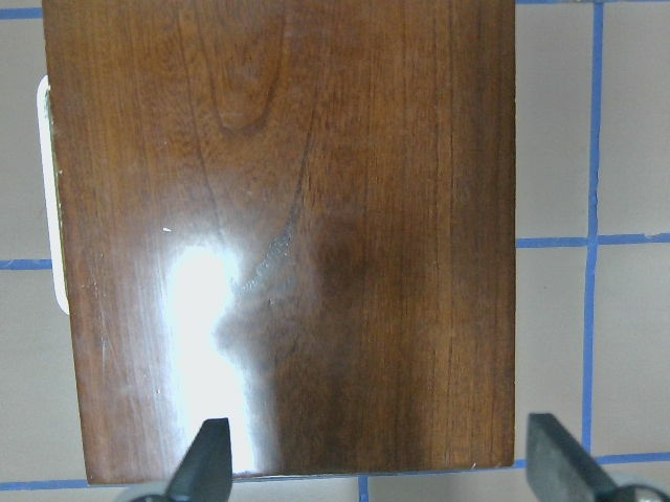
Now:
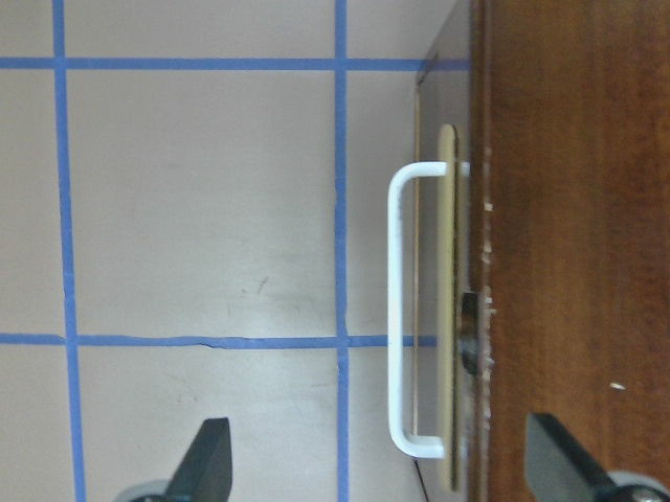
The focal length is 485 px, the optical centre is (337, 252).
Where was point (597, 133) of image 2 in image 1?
[130, 24]
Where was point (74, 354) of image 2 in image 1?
out of view
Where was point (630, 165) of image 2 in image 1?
[160, 49]
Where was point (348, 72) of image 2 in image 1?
hidden
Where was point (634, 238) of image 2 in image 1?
[169, 109]
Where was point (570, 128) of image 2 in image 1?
[108, 21]
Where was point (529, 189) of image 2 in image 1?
[79, 72]
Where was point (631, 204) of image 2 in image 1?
[164, 81]
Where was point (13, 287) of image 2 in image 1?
out of view
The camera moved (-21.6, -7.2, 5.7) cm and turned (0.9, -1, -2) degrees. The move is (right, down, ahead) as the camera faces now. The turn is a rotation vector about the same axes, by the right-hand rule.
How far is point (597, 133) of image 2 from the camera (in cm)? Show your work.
Same point in image 1: (130, 24)
Lens distortion: small
Corrected for the turn = (130, 24) rotated by (-0.9, 1, 2) degrees = (149, 28)
Disparity in x = 149 − 597 = -448 px
Pixels from centre = 149 − 337 = -188 px
Depth = (focal length × move right − pixels from centre × move ahead) / disparity = (485 × (-21.6) − (-188) × 5.7) / (-448) = (-10476 − (-1071.6)) / (-448) = -9404.4 / (-448) = 21.0 cm
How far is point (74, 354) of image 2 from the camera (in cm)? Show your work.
Same point in image 1: out of view, so can't triangulate
Depth by eye ≈ 43.9 cm
